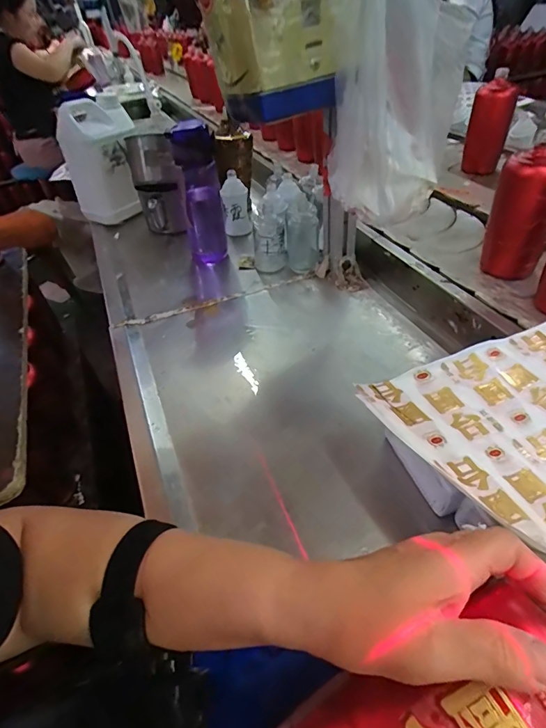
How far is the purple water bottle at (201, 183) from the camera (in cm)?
68.1
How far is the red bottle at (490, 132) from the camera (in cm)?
85.9
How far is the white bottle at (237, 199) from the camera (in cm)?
77.5
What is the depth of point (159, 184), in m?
0.755
